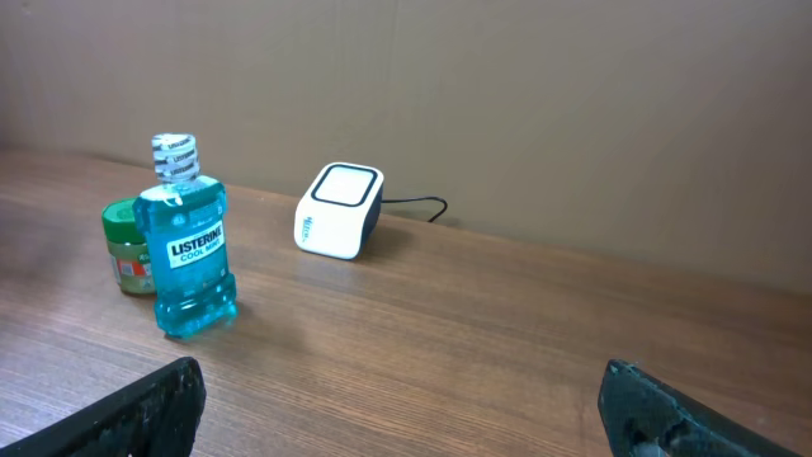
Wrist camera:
Operator: If the green-lidded jar were removed, would the number of items to the left of the gripper, from the camera's view, go down?
Robot: yes
Operator: Which way should the green-lidded jar slide to get closer to the centre of the photo, left or right?
Robot: right
Operator: Viewing the camera frame correctly, on which side of the gripper is the mouthwash bottle at <179, 208>, right or left?
Robot: left
